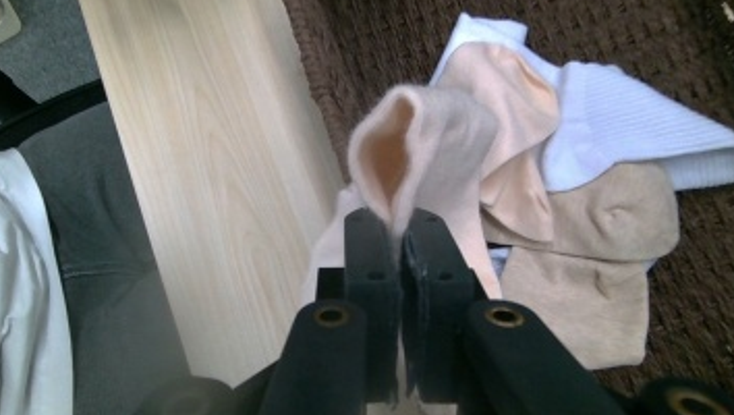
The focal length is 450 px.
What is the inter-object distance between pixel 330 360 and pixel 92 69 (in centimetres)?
130.2

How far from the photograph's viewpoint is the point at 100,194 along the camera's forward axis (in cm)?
42.1

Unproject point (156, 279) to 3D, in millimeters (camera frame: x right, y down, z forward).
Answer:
(-207, 70, 432)

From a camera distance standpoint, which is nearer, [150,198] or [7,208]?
[150,198]

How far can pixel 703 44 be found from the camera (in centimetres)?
30.5

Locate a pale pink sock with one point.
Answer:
(430, 137)

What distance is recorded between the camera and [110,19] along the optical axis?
36.4 centimetres

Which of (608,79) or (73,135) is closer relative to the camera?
(608,79)

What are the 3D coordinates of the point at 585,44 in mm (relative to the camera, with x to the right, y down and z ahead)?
(148, -111, 313)

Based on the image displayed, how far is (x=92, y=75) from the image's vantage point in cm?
110.1

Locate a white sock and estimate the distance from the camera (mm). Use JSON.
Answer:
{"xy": [625, 123], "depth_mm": 276}

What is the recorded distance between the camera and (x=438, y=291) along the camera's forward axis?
78 millimetres

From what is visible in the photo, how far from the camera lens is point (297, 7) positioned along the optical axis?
21.6 centimetres

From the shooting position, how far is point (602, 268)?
262 mm

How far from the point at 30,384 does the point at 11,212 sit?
0.148 metres

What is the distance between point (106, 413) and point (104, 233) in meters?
0.163

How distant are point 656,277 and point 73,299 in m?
0.453

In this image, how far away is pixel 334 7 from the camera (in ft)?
1.099

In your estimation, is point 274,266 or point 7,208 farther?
point 7,208
